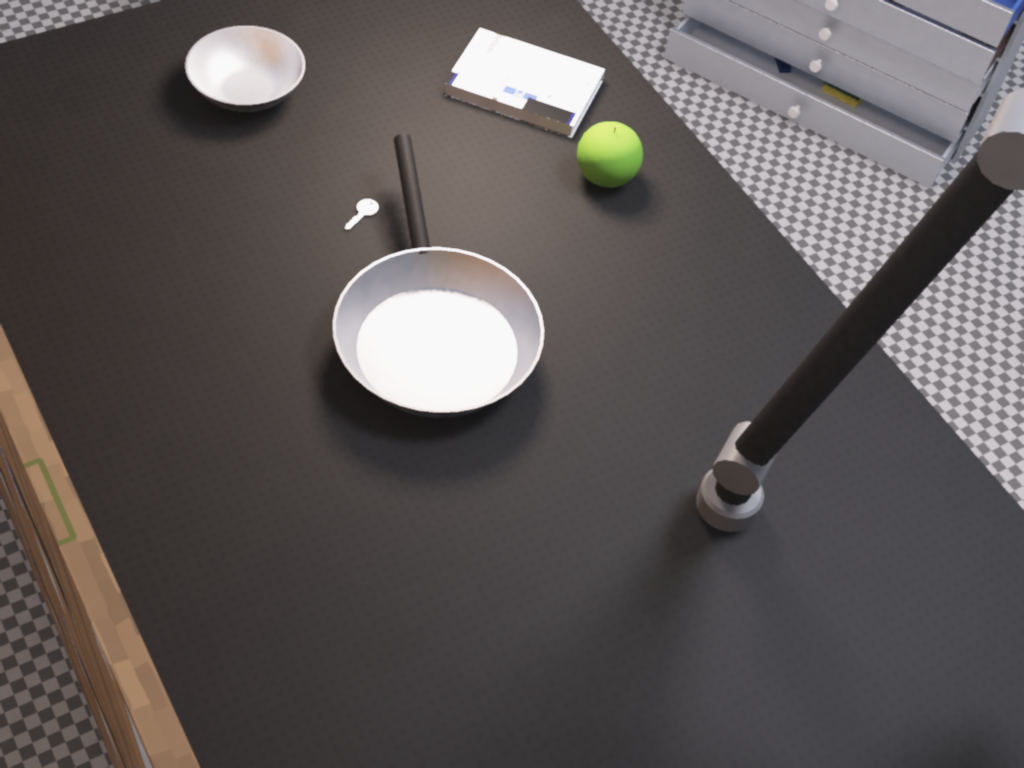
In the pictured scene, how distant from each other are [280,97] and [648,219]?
497mm

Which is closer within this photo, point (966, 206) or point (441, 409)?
point (966, 206)

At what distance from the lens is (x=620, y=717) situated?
1360 mm

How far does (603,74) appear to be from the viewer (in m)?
1.906

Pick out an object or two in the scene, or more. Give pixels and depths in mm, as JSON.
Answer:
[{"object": "pan", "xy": [436, 321], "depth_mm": 1631}, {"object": "key", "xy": [363, 211], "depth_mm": 1726}]

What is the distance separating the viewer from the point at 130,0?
3.325 meters

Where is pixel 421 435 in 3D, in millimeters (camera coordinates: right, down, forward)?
(-101, 57, 1538)

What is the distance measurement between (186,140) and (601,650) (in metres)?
0.860

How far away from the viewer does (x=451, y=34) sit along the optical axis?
1.947 metres

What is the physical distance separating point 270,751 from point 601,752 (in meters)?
0.316

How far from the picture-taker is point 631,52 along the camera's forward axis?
11.075ft

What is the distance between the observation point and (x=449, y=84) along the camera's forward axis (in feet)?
6.081

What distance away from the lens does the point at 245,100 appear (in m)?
1.825

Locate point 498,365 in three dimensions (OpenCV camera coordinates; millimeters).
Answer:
(-16, -21, 1601)

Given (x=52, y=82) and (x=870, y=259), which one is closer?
(x=52, y=82)

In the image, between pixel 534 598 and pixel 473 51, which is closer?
pixel 534 598

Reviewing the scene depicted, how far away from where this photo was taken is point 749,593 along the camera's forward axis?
4.776 ft

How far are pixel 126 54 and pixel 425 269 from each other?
558mm
